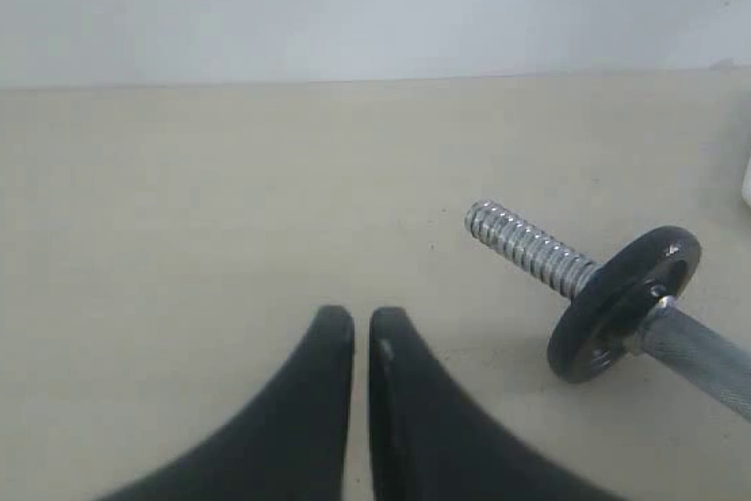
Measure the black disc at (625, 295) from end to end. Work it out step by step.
Real size ≈ 9.1 cm
Edge pixels: (555, 372), (685, 230)
Size in pixels = √((685 − 555)² + (372 − 230)²) = 193 px
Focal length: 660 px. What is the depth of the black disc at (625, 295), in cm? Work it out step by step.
Depth = focal length × real size ÷ size in pixels = 660 × 9.1 ÷ 193 = 31.1 cm
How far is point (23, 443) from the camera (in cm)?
32.8
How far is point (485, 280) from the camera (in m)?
0.416
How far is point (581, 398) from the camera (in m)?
0.338
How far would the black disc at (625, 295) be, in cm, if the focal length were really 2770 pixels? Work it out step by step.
Depth = focal length × real size ÷ size in pixels = 2770 × 9.1 ÷ 193 = 130.6 cm
